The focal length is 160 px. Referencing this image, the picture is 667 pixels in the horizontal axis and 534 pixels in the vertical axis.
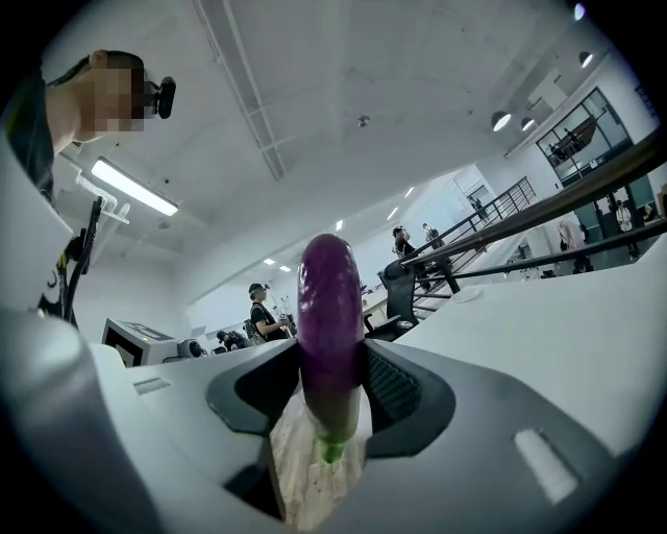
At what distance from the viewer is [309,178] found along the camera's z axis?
2.70 meters

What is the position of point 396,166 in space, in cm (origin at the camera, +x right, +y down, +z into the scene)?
(132.2, -201.5, 281.3)

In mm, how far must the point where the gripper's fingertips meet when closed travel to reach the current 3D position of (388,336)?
1354

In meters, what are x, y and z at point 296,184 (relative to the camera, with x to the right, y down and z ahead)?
(-0.662, -1.476, 2.687)

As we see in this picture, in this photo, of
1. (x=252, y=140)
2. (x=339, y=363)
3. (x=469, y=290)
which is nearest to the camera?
(x=339, y=363)

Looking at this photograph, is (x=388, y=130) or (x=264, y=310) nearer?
(x=264, y=310)

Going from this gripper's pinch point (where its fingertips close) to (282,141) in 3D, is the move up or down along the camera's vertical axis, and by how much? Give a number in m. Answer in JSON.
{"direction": "up", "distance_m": 1.668}

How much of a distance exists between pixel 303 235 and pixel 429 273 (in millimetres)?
2764

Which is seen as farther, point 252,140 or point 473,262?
point 473,262

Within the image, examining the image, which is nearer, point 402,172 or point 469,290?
point 469,290

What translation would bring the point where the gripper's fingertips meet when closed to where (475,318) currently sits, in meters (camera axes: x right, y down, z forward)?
(0.589, 0.169, 0.383)

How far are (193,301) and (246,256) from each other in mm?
1449

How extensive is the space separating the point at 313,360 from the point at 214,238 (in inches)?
131.99

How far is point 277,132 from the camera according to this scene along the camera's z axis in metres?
1.85

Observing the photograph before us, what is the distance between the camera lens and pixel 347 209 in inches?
109.40

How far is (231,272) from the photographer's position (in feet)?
8.31

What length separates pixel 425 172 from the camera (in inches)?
113.20

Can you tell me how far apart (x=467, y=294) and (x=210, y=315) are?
4.07 metres

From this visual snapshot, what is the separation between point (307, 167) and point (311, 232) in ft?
4.22

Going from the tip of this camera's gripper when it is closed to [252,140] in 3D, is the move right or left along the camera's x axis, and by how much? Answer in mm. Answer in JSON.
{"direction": "left", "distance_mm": 1130}

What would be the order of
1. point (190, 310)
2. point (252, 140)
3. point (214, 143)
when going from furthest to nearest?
point (190, 310), point (252, 140), point (214, 143)

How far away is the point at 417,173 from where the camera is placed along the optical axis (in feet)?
9.38

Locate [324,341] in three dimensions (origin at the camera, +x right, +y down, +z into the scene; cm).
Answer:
(-0.5, 5.0, 9.5)

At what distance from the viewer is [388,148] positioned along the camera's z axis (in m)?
2.76

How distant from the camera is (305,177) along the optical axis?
2.70 metres

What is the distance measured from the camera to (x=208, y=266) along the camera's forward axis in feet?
8.21

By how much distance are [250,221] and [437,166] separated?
4.18 meters
